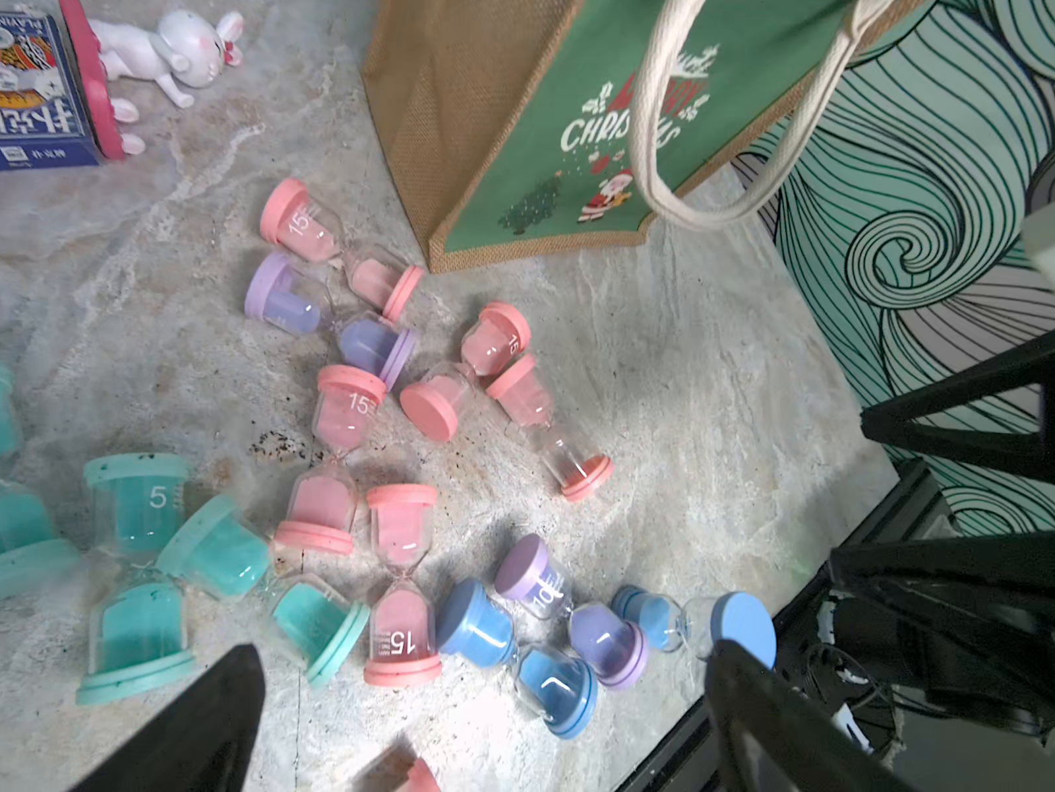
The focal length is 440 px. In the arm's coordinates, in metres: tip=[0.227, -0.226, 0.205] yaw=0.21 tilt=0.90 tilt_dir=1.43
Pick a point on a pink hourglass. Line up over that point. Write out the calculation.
Pink hourglass: pixel (341, 418)
Where the gripper would land: (361, 611)
Offset right in the image ≈ -0.020 m
Offset up in the image ≈ 0.098 m
Image right, in the arm's axes = (cos(yaw), sin(yaw)) = (cos(0.21), sin(0.21)) = (0.978, 0.208)
Image up, in the arm's axes = (-sin(yaw), cos(yaw)) = (-0.208, 0.978)
Move = offset right × image right + offset up × image up = -0.020 × (0.978, 0.208) + 0.098 × (-0.208, 0.978) = (-0.040, 0.092) m
Goal = tip + move = (0.227, -0.226) + (-0.040, 0.092) = (0.187, -0.134) m
Distance to move = √((-0.040)² + 0.092²) = 0.100 m
Lined up already (within 0.02 m)? 0.100 ≥ 0.02, so no
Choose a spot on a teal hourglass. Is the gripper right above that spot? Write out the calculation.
Teal hourglass: pixel (140, 508)
Where the gripper would land: (361, 611)
Offset right in the image ≈ -0.107 m
Offset up in the image ≈ 0.045 m
Image right, in the arm's axes = (cos(yaw), sin(yaw)) = (cos(0.21), sin(0.21)) = (0.978, 0.208)
Image up, in the arm's axes = (-sin(yaw), cos(yaw)) = (-0.208, 0.978)
Move = offset right × image right + offset up × image up = -0.107 × (0.978, 0.208) + 0.045 × (-0.208, 0.978) = (-0.114, 0.022) m
Goal = tip + move = (0.227, -0.226) + (-0.114, 0.022) = (0.113, -0.204) m
Distance to move = √((-0.114)² + 0.022²) = 0.116 m
Lined up (within 0.02 m)? 0.116 ≥ 0.02, so no
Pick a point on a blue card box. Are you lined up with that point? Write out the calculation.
Blue card box: pixel (6, 89)
Where the gripper would land: (361, 611)
Offset right in the image ≈ -0.220 m
Offset up in the image ≈ 0.262 m
Image right, in the arm's axes = (cos(yaw), sin(yaw)) = (cos(0.21), sin(0.21)) = (0.978, 0.208)
Image up, in the arm's axes = (-sin(yaw), cos(yaw)) = (-0.208, 0.978)
Move = offset right × image right + offset up × image up = -0.220 × (0.978, 0.208) + 0.262 × (-0.208, 0.978) = (-0.270, 0.210) m
Goal = tip + move = (0.227, -0.226) + (-0.270, 0.210) = (-0.043, -0.016) m
Distance to move = √((-0.270)² + 0.210²) = 0.342 m
Lined up (within 0.02 m)? 0.342 ≥ 0.02, so no
